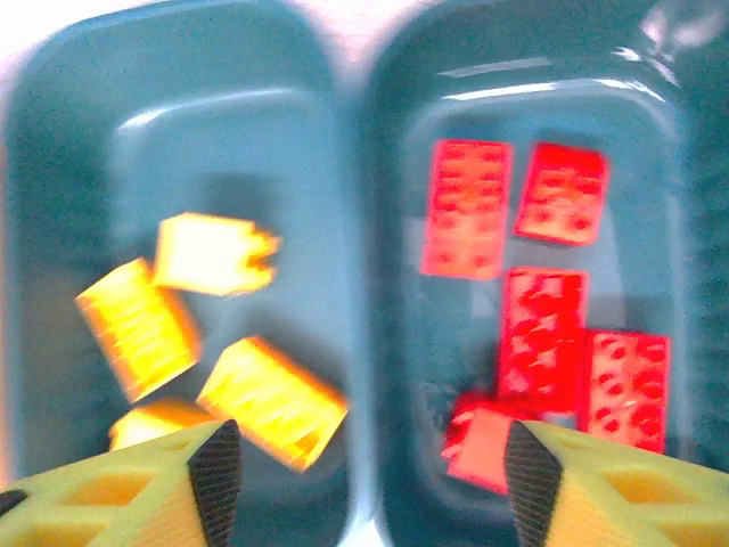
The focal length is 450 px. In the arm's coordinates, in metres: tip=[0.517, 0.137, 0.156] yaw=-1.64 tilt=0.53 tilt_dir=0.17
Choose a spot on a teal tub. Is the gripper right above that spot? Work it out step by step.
Teal tub: at (638, 125)
Where the gripper would land: (408, 360)
Gap right in the picture ≈ 0.113 m
Gap up in the picture ≈ 0.113 m
Picture right, in the arm's axes = (cos(yaw), sin(yaw)) = (cos(-1.64), sin(-1.64)) = (-0.069, -0.998)
Picture up, in the arm's axes = (-sin(yaw), cos(yaw)) = (0.998, -0.069)
Move = gap right × picture right + gap up × picture up = 0.113 × (-0.069, -0.998) + 0.113 × (0.998, -0.069) = (0.105, -0.121) m
Goal = tip + move = (0.517, 0.137) + (0.105, -0.121) = (0.622, 0.016) m
Distance to move = √(0.105² + (-0.121)²) = 0.160 m
Lined up (within 0.02 m)? 0.160 ≥ 0.02, so no
